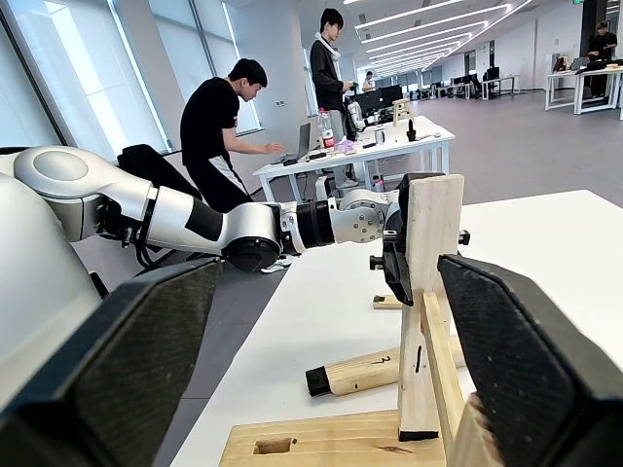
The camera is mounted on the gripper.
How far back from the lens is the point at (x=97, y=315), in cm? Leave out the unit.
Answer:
6.2
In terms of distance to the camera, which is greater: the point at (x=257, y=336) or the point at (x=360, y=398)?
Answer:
point at (x=257, y=336)
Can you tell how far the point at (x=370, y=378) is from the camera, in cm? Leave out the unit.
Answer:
34.1
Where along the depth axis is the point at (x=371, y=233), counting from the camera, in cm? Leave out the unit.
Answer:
35.2
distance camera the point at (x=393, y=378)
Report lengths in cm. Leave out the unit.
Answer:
34.2
